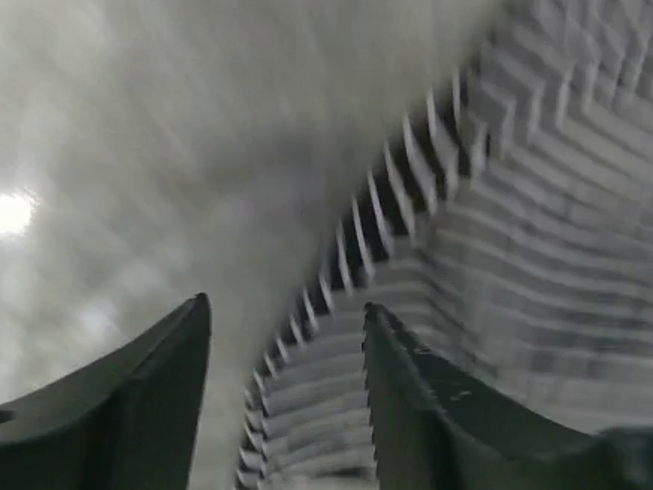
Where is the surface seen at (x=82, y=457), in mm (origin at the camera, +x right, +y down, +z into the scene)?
(-29, 25, 68)

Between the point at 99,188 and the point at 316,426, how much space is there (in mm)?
135

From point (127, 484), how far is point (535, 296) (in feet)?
0.701

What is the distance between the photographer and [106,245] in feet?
0.631

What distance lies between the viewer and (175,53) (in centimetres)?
17.7

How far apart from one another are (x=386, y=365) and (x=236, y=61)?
116 mm

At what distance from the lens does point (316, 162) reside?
0.673ft

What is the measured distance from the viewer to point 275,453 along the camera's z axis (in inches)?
9.80

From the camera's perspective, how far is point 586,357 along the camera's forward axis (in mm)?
282

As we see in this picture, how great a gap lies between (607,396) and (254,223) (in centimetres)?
20.3

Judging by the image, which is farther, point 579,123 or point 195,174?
point 579,123

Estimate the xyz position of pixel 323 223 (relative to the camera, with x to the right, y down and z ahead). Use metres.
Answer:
(-0.001, -0.008, 0.215)

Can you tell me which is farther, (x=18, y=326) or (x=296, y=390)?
(x=296, y=390)

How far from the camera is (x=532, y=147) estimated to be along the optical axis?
232mm

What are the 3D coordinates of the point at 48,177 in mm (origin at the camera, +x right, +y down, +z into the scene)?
(-86, -21, 178)

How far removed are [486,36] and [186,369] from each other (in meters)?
0.157

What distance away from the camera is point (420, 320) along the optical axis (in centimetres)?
24.6

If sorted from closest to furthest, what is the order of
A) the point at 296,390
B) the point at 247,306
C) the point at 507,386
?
the point at 247,306
the point at 296,390
the point at 507,386

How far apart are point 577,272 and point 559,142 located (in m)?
0.063

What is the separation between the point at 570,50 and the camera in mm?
221

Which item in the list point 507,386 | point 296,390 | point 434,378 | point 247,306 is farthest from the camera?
point 507,386

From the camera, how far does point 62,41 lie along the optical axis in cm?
16.6

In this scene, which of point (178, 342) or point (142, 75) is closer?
point (178, 342)
